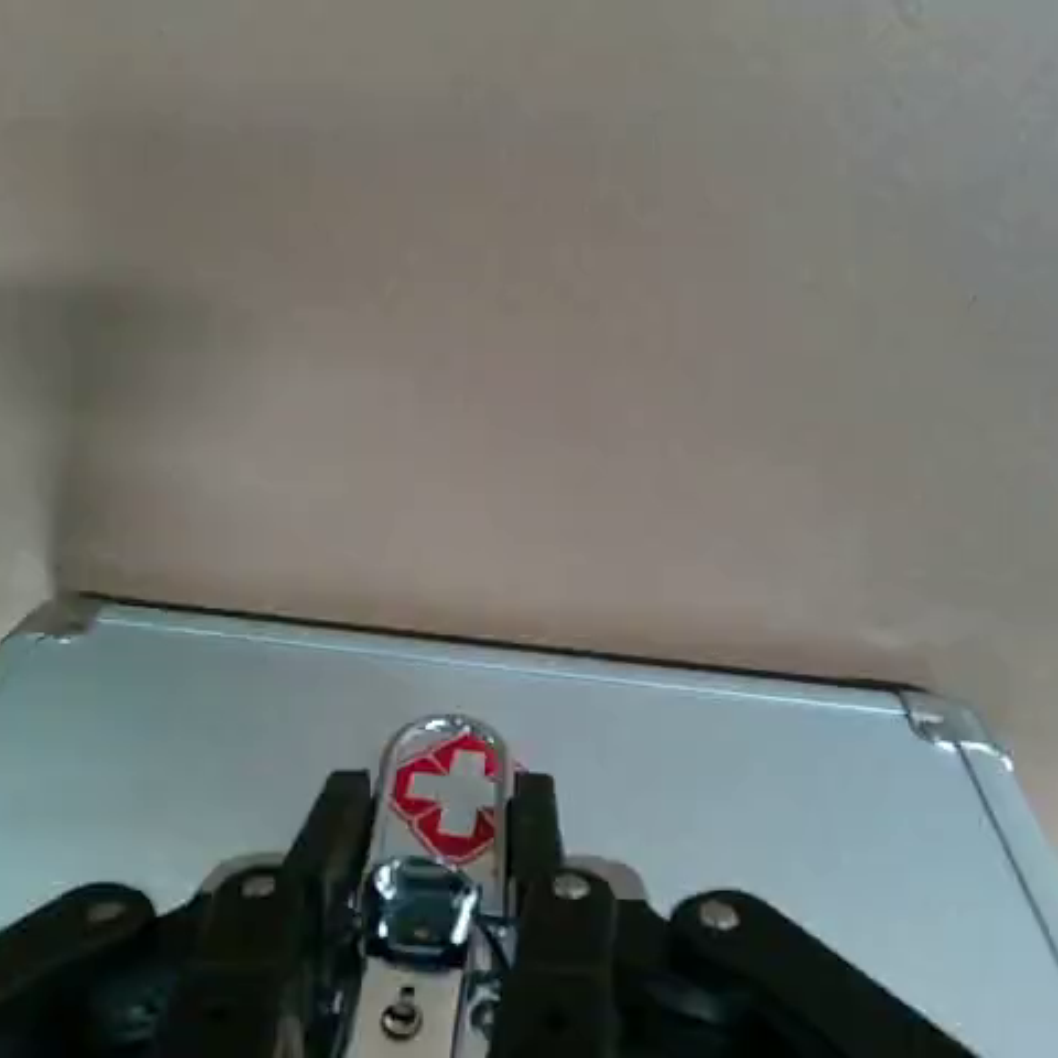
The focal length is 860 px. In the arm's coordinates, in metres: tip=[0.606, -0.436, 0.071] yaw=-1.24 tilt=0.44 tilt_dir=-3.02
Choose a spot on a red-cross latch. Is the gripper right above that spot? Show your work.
Red-cross latch: at (446, 794)
Going straight down, the gripper lands at: (443, 818)
Gap right in the picture ≈ -0.001 m
Gap up in the picture ≈ -0.003 m
Picture right, in the arm's axes = (cos(yaw), sin(yaw)) = (cos(-1.24), sin(-1.24)) = (0.325, -0.946)
Picture up, in the arm's axes = (-sin(yaw), cos(yaw)) = (0.946, 0.325)
Move = gap right × picture right + gap up × picture up = -0.001 × (0.325, -0.946) + (-0.003) × (0.946, 0.325) = (-0.003, 0.000) m
Target = tip + move = (0.606, -0.436) + (-0.003, 0.000) = (0.603, -0.436) m
Distance to move = √((-0.003)² + 0.000²) = 0.003 m
Lined up (within 0.02 m)? 0.003 < 0.02, so yes
